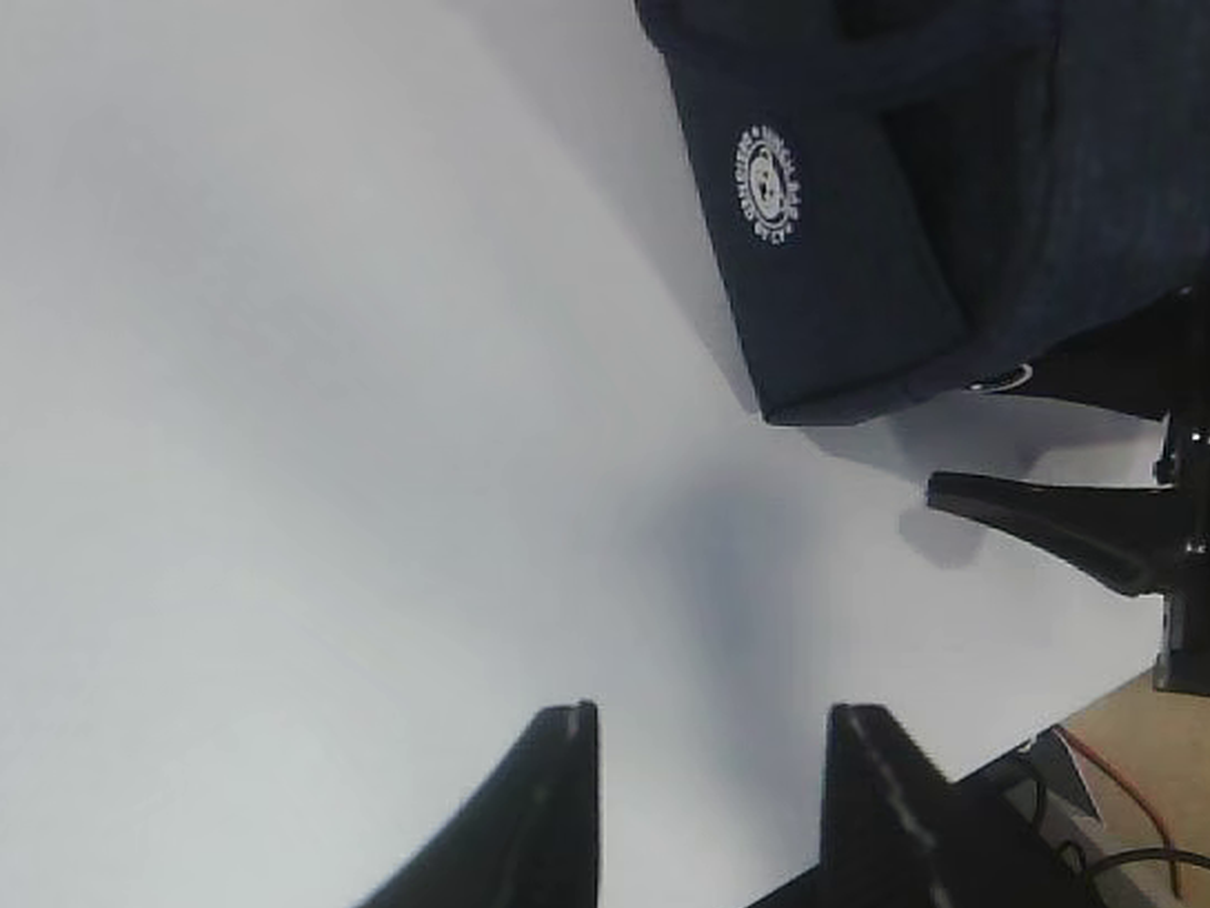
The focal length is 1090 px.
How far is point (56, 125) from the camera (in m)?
0.343
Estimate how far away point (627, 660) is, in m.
0.368
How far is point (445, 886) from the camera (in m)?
0.081
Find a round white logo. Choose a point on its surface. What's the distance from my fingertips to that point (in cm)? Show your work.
Where the fingertips would meet: pixel (720, 819), depth ≈ 12.0 cm
Round white logo: pixel (767, 183), depth ≈ 32.6 cm
Forward = object depth − fingertip depth = 32.6 − 12.0 = 20.6 cm
Right of the fingertips ≈ 1.9 cm
Down from the fingertips ≈ -12.9 cm
Total distance = √(forward² + right² + down²) = √(20.6² + 1.9² + (-12.9)²) = 24.4 cm
